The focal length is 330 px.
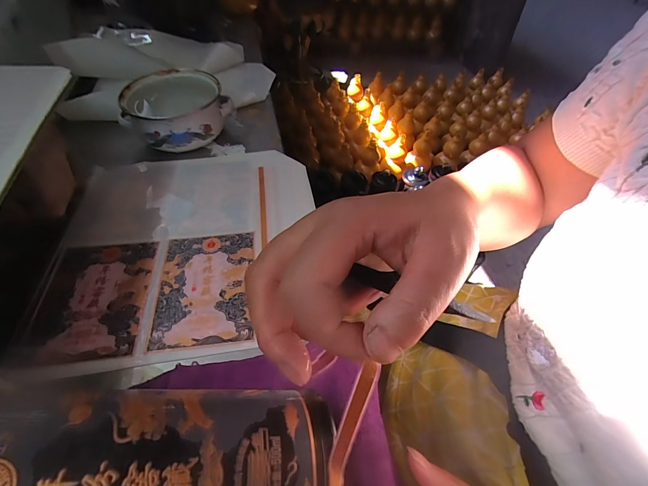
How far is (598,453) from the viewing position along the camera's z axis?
0.568ft

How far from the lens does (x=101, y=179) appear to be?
0.44 m

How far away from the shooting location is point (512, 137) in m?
1.28

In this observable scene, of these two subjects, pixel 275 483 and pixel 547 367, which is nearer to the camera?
pixel 275 483

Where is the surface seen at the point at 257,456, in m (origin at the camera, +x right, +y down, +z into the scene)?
(-0.030, 0.097, 0.150)

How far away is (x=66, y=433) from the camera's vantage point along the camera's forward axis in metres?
0.13

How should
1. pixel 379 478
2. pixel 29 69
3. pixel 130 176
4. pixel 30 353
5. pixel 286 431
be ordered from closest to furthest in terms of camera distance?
pixel 286 431
pixel 379 478
pixel 30 353
pixel 29 69
pixel 130 176

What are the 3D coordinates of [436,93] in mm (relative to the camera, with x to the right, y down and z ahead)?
(487, -644, 1427)

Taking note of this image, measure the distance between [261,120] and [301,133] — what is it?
65.2 centimetres

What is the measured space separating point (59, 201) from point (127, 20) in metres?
0.62

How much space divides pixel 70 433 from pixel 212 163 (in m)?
0.39

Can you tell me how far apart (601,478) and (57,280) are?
452mm

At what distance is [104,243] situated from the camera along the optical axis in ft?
1.22

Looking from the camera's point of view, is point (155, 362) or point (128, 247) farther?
point (128, 247)

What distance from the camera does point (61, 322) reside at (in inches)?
12.08

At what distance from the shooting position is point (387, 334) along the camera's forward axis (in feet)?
0.43

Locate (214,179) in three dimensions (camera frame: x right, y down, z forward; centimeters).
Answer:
(-14.7, -8.6, 44.4)

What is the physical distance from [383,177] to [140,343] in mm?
851

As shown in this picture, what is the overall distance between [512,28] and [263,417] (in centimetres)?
266.0

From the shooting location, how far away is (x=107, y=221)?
0.39m

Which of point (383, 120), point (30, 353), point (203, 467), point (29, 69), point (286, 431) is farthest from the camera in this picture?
point (383, 120)

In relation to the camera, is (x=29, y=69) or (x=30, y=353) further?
(x=29, y=69)

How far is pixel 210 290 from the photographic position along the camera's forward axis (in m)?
0.34
